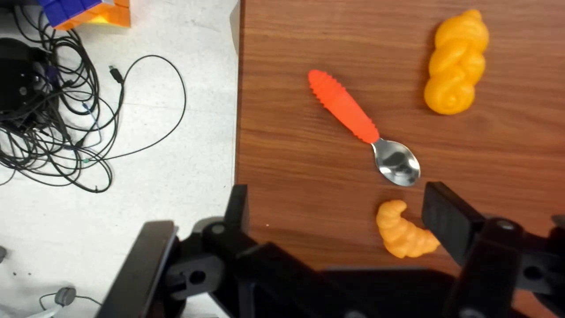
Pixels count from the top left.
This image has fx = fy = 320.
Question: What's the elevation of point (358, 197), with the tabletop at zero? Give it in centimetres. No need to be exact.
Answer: 0 centimeters

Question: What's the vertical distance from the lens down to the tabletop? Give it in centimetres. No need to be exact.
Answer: 30 centimeters

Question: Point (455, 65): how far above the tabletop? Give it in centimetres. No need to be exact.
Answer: 2 centimeters

